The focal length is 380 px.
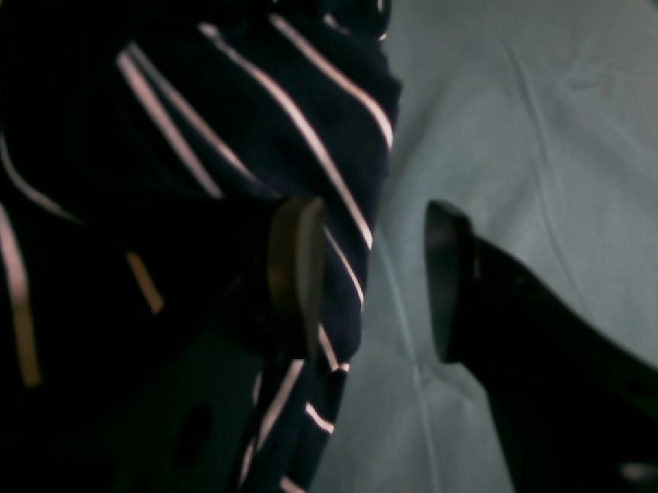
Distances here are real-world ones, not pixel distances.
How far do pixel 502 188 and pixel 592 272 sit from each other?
86mm

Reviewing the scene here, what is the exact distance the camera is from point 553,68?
0.265 m

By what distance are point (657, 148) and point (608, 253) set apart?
11.3 cm

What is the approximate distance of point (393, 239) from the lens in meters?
0.214

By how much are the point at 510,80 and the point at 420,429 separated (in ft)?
0.783

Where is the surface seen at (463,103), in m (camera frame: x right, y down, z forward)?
(0.090, -0.096, 0.243)

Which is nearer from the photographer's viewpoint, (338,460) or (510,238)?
(338,460)

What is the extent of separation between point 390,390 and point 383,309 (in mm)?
43

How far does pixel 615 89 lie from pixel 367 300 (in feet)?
0.881

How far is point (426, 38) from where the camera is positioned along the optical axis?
24.7 cm

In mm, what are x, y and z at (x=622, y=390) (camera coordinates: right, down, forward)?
(41, 20, 48)

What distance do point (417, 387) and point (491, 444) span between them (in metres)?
0.055

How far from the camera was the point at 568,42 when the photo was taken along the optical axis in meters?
0.275

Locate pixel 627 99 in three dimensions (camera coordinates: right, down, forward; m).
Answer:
(0.240, -0.119, 0.276)

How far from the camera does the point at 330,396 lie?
0.580ft

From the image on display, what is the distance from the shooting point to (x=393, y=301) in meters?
0.208

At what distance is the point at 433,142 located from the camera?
23.3 centimetres

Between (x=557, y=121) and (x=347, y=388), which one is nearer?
(x=347, y=388)

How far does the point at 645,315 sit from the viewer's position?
0.239 metres

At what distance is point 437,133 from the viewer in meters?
0.234

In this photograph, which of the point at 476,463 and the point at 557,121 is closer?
the point at 476,463
